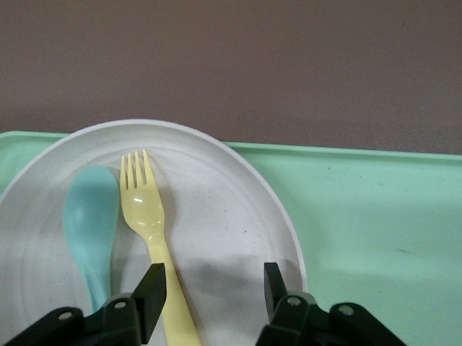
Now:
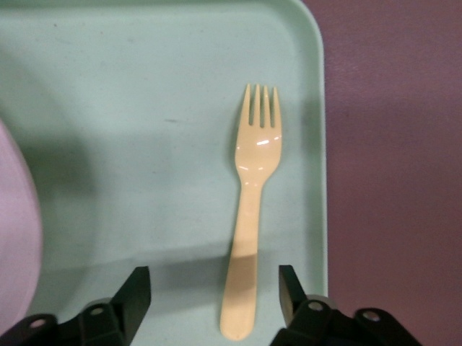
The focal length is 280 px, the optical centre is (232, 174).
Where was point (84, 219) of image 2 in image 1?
hidden
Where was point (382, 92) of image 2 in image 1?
out of view
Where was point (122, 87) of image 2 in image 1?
[367, 218]
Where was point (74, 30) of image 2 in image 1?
[341, 173]
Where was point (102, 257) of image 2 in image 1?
out of view
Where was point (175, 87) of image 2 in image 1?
[410, 224]
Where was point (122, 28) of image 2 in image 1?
[376, 175]
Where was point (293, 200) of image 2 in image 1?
out of view
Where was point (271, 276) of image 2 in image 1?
out of view
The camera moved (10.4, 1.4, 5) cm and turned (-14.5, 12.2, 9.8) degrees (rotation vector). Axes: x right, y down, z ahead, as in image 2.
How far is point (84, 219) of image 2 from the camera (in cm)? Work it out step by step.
In image 1: hidden, so can't triangulate
Depth by eye ≈ 15.4 cm
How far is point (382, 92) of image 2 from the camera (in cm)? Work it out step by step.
In image 1: out of view, so can't triangulate
Depth by eye ≈ 16.9 cm
